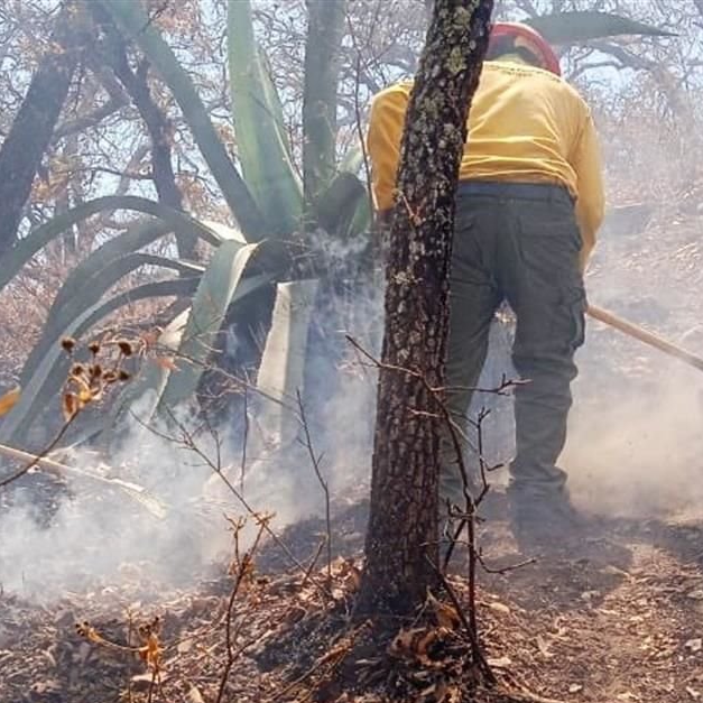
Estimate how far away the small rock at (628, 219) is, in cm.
775.8
